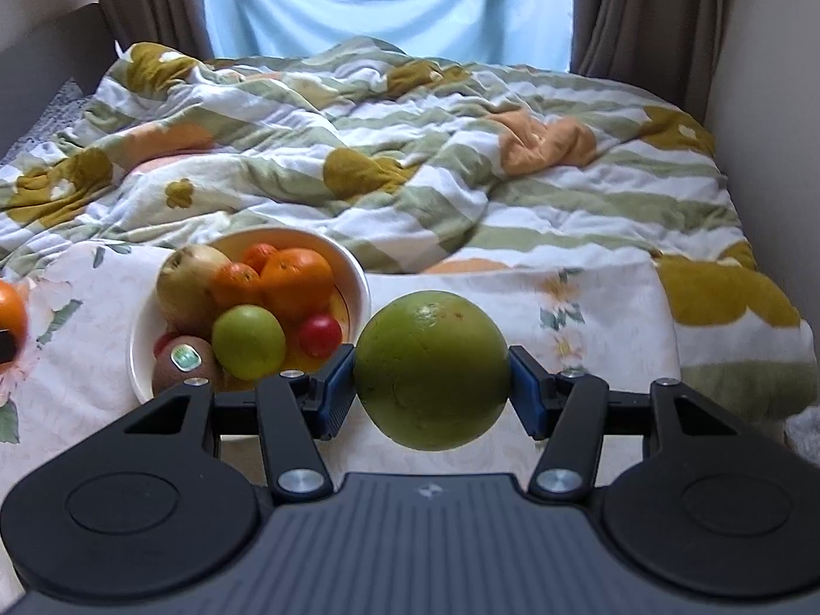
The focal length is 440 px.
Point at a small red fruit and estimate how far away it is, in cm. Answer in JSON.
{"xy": [320, 336], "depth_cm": 29.1}
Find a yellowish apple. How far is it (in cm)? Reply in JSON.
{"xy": [190, 283], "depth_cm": 28.7}
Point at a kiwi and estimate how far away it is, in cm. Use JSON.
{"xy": [184, 365], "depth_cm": 24.6}
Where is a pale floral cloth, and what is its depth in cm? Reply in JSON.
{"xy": [599, 312], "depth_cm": 32.7}
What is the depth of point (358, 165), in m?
0.732
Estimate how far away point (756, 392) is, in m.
0.367
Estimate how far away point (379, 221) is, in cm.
60.0
